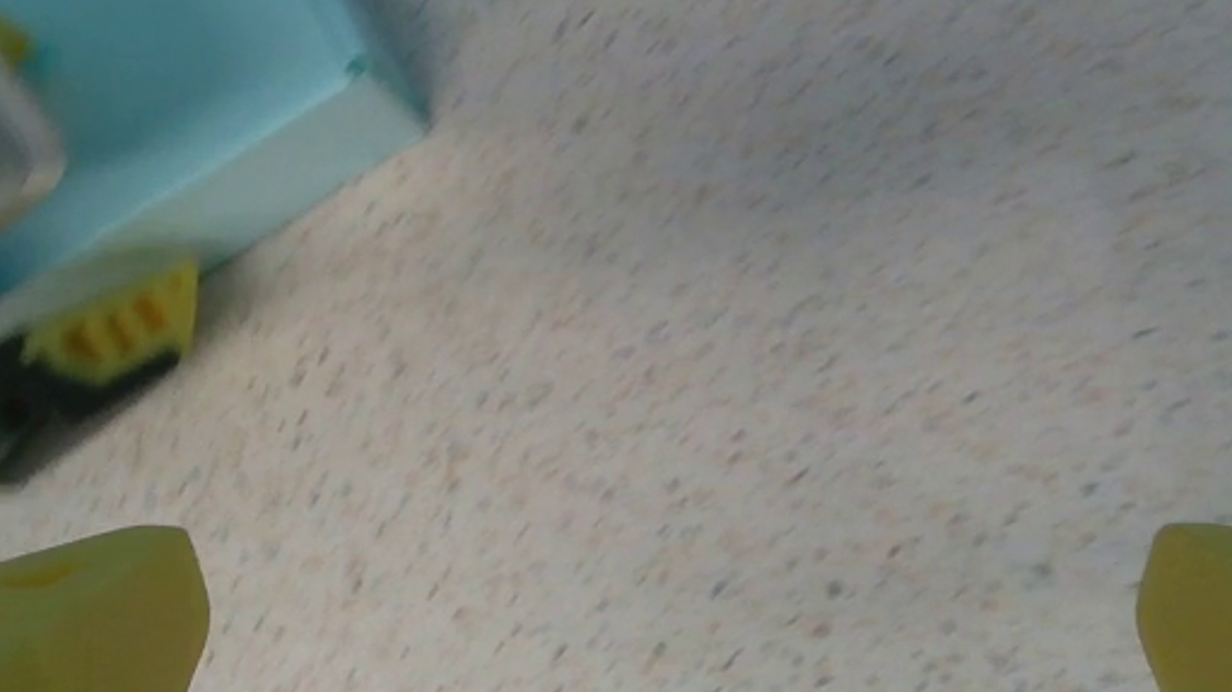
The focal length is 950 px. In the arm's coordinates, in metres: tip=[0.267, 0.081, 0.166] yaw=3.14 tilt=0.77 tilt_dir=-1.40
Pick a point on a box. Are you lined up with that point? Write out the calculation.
Box: at (213, 75)
Going straight down, the gripper lands at: (769, 534)
Offset right in the picture ~ -0.141 m
Offset up in the picture ~ 0.120 m
Picture right, in the arm's axes = (cos(yaw), sin(yaw)) = (cos(3.14), sin(3.14)) = (-1.000, 0.002)
Picture up, in the arm's axes = (-sin(yaw), cos(yaw)) = (-0.002, -1.000)
Move = offset right * picture right + offset up * picture up = -0.141 * (-1.000, 0.002) + 0.120 * (-0.002, -1.000) = (0.141, -0.120) m
Target = tip + move = (0.267, 0.081) + (0.141, -0.120) = (0.408, -0.039) m
Length of the move = sqrt(0.141**2 + (-0.120)**2) = 0.185 m
Lined up (within 0.02 m)? 0.185 >= 0.02, so no
